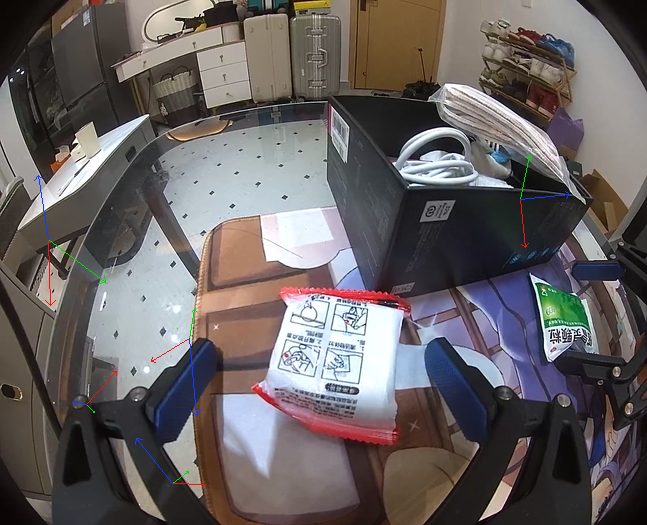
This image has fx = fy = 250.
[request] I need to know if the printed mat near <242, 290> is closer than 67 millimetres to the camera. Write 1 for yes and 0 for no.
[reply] 0
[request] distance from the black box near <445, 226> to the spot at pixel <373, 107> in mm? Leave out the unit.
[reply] 113
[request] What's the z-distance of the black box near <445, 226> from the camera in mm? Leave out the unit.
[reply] 85
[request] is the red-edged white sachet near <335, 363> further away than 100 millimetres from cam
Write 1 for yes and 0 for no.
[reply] 0
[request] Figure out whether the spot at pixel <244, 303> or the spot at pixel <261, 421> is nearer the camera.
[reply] spot at pixel <261, 421>
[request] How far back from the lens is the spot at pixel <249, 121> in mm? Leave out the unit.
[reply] 337
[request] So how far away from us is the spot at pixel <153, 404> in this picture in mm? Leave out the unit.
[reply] 55
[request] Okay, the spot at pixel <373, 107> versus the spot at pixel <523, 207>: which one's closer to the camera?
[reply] spot at pixel <523, 207>
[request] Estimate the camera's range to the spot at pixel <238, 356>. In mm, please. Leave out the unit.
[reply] 109
